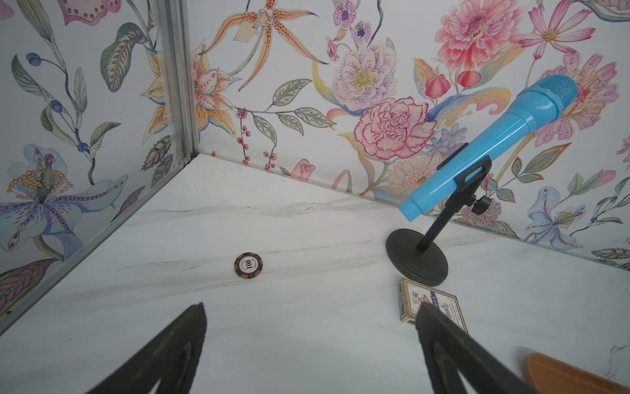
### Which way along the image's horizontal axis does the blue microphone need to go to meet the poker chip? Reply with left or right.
left

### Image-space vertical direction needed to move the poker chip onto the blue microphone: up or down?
up

